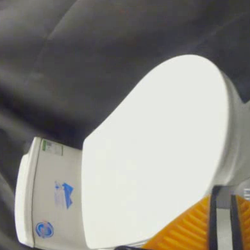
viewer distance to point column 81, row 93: 59.1 cm.
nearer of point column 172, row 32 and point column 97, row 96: Point column 172, row 32.
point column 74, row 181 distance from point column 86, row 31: 39.9 cm.
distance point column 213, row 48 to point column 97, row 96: 34.9 cm.
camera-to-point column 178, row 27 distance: 40.9 cm.
